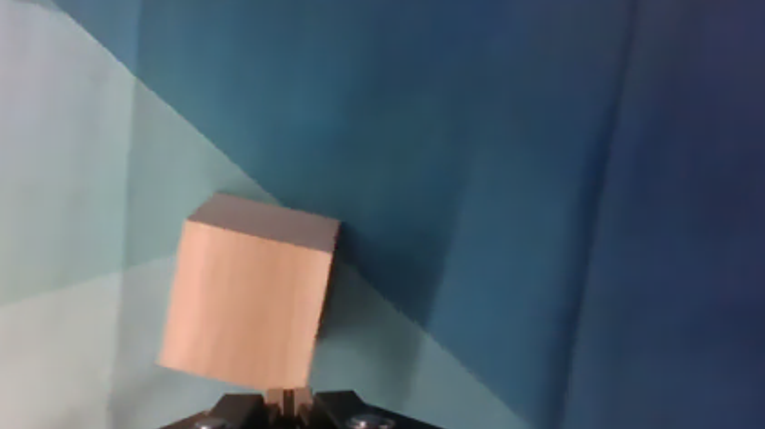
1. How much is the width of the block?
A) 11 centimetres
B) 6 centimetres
B)
